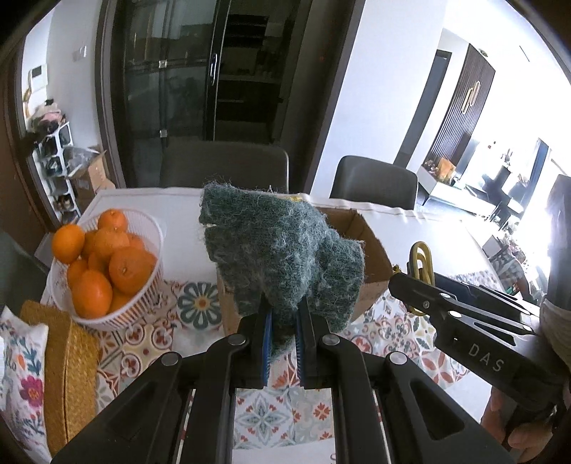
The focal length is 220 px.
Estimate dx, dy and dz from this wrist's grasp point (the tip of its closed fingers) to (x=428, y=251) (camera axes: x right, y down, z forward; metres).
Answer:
(0.115, -0.028, 0.016)

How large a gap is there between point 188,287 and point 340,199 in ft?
1.724

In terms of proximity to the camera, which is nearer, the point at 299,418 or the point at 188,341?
the point at 299,418

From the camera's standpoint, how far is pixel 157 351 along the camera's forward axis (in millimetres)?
279

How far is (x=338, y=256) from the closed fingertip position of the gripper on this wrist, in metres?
0.043

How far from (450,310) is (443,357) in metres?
0.428

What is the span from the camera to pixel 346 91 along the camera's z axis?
1.053 metres

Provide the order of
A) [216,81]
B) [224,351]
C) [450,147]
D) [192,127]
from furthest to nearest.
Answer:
[450,147] > [192,127] > [216,81] > [224,351]

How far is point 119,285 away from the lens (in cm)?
24.6

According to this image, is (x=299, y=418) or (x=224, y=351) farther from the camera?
(x=299, y=418)

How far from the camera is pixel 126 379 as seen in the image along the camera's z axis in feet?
0.754

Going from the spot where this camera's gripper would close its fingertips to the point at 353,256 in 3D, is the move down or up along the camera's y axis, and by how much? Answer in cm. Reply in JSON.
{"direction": "up", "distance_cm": 2.6}

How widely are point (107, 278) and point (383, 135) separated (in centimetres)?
162.7

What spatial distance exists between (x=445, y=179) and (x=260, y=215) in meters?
2.932

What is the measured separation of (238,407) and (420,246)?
12.28 inches

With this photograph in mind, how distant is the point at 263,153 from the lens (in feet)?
1.835

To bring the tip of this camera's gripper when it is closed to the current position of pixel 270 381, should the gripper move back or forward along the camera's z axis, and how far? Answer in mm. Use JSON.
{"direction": "forward", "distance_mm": 158}

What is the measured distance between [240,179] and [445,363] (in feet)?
2.284

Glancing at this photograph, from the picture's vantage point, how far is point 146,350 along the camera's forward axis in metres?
0.275

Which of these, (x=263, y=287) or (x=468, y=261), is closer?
(x=263, y=287)

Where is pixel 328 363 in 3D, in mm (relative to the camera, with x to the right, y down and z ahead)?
(16, 43, 69)

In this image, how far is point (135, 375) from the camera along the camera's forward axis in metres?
0.239

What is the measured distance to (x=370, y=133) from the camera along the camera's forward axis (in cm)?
127.4

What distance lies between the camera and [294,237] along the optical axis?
10.2cm

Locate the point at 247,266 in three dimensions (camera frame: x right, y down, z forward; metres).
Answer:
(-0.017, 0.012, 0.107)

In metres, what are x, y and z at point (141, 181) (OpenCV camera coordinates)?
(-1.126, -0.488, 1.441)

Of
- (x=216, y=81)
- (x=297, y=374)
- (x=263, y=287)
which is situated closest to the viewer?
(x=263, y=287)
